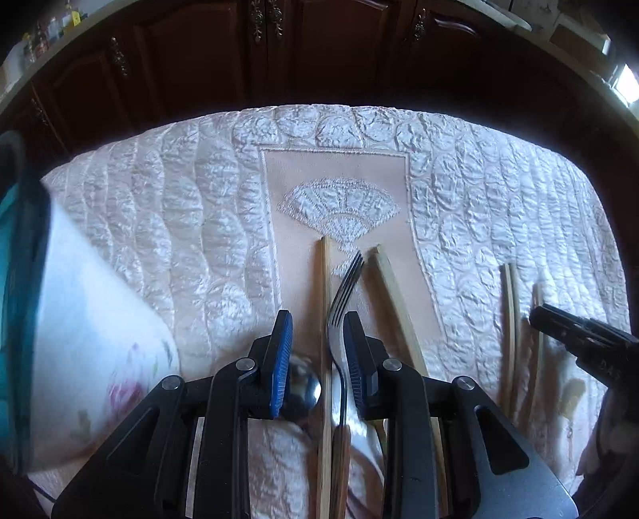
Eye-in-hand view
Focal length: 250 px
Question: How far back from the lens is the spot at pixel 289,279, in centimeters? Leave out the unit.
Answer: 14.4

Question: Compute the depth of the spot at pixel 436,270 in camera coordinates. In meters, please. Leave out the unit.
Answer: 0.151

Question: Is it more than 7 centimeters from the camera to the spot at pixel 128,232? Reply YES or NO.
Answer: YES

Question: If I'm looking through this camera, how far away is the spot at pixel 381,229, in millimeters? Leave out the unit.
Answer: 156

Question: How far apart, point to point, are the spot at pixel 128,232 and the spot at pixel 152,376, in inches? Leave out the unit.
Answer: 4.4

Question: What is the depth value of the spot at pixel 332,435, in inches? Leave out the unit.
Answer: 4.3

